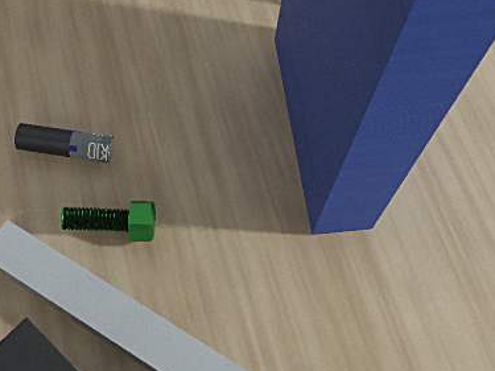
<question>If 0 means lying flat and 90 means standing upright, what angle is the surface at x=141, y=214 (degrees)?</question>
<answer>Approximately 0 deg.</answer>
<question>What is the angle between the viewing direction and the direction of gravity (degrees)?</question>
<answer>Approximately 25 deg.</answer>
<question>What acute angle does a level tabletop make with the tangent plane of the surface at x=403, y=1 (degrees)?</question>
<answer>Approximately 90 deg.</answer>
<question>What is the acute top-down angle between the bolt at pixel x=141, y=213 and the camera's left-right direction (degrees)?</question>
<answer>Approximately 0 deg.</answer>
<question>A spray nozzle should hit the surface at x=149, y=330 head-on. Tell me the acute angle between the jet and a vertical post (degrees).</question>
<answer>Approximately 0 deg.</answer>
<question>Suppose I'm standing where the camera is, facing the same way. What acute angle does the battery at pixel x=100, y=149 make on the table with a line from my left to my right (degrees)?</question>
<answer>Approximately 7 deg.</answer>
